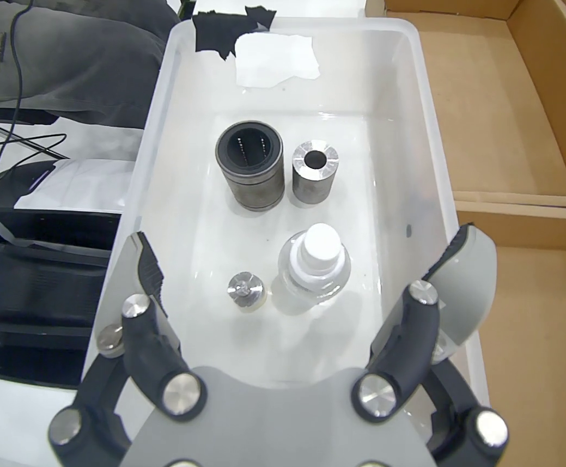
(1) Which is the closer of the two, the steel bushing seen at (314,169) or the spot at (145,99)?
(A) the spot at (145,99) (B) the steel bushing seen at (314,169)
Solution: B
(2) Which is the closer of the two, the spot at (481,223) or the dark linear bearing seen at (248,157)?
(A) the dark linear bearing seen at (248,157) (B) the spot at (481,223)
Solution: B
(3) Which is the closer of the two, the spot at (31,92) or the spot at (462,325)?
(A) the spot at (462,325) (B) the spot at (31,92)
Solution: A
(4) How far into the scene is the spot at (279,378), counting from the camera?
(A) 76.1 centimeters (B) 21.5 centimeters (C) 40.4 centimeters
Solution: B
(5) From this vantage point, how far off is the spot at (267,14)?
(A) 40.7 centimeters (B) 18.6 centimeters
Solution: B
